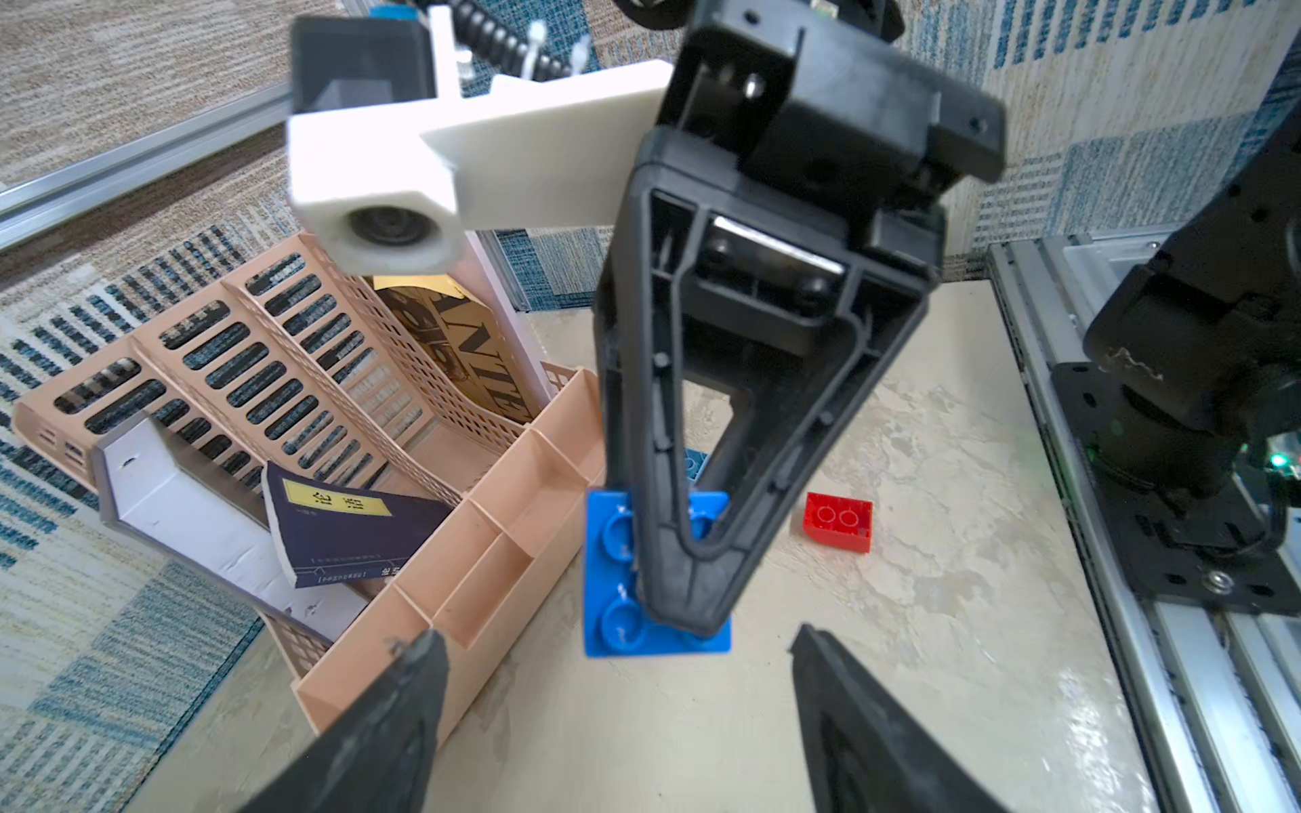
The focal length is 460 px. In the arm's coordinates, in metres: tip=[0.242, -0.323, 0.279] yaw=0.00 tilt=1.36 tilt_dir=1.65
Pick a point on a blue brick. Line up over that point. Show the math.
Blue brick: at (610, 564)
Going straight down, the gripper lands at: (630, 651)
Error right in the image ~ -0.001 m
Error up in the image ~ 0.012 m
Image right, in the arm's axes = (cos(yaw), sin(yaw)) = (cos(0.00), sin(0.00)) = (1.000, 0.000)
Image up, in the arm's axes = (-sin(yaw), cos(yaw)) = (0.000, 1.000)
Move = error right * image right + error up * image up = -0.001 * (1.000, 0.000) + 0.012 * (0.000, 1.000) = (-0.001, 0.012) m
Target = tip + move = (0.242, -0.323) + (-0.001, 0.012) = (0.241, -0.311) m
Distance to move = sqrt((-0.001)**2 + 0.012**2) = 0.012 m
Lined up before moving (within 0.02 m)? 0.012 < 0.02, so yes
